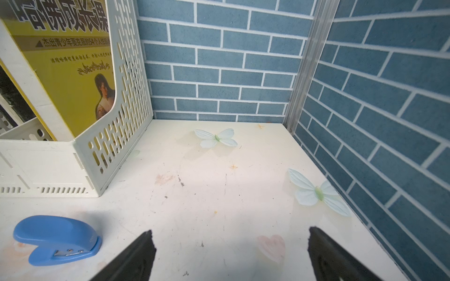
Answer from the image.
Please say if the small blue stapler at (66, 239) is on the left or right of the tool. left
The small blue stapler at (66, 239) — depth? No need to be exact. 15 cm
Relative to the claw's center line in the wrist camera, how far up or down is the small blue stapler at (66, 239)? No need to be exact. down: 6 cm
